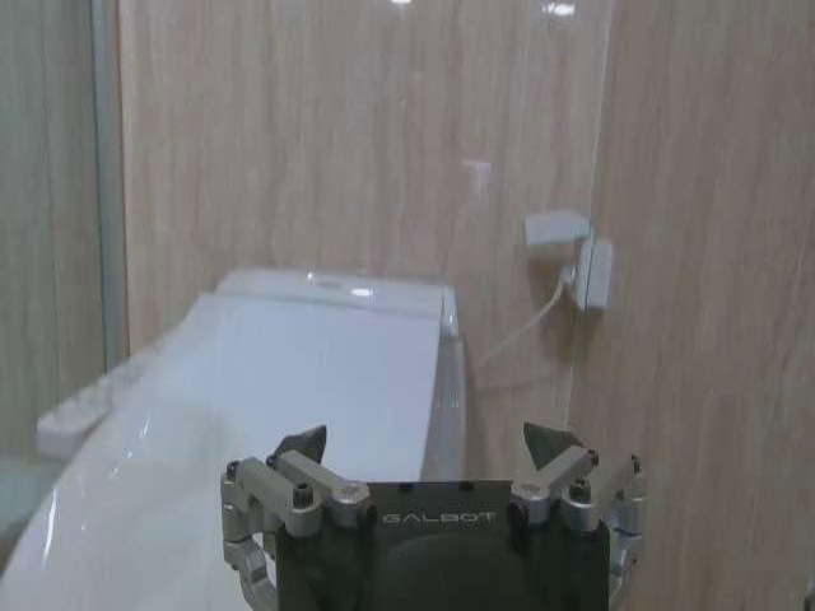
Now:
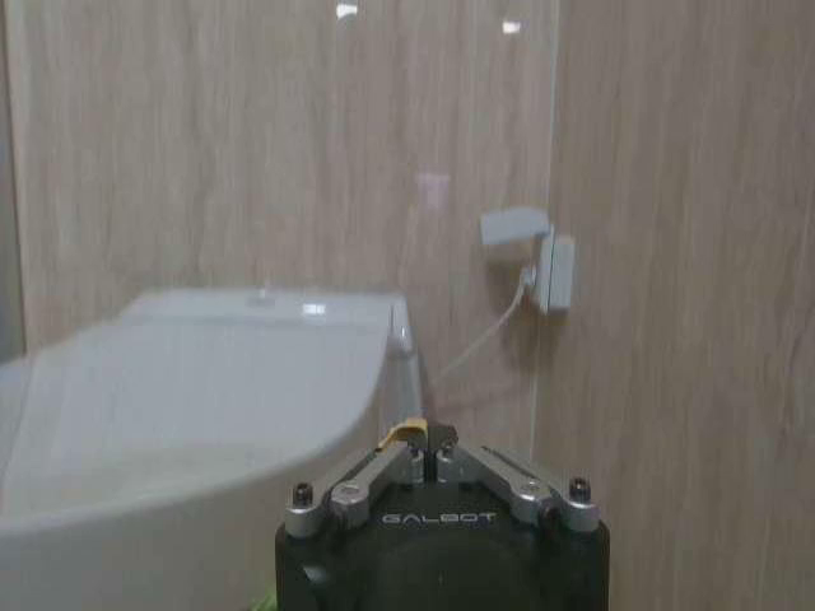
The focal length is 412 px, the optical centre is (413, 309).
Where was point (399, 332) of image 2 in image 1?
[447, 319]
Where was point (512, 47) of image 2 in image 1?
[563, 56]
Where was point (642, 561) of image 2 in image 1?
[656, 534]
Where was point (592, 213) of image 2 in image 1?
[630, 221]
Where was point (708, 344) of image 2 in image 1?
[721, 351]
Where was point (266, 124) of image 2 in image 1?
[333, 124]
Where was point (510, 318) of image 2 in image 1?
[549, 312]
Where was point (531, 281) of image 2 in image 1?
[571, 280]
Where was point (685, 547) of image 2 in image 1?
[691, 522]
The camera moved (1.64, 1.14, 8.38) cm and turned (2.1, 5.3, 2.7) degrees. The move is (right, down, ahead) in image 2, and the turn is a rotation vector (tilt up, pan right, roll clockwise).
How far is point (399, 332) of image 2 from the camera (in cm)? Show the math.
In image 1: (447, 319)
Lens distortion: small
Without the rotation = (447, 319) rotated by (-2.1, -5.3, -2.7) degrees = (410, 333)
Shift in x = 410 - 399 = 11 px
Pixels from centre = 410 - 413 = -3 px
Depth = (focal length * move right - pixels from centre * move ahead) / shift = (412 * 1.64 - (-3) * 8.38) / 11 = (675.68 - (-25.14)) / 11 = 700.82 / 11 = 63.7 cm
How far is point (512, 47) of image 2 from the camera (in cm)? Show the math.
In image 1: (563, 56)
Lens distortion: small, but non-square pixels can throw off triangulation
Estimated depth ≈ 78.9 cm
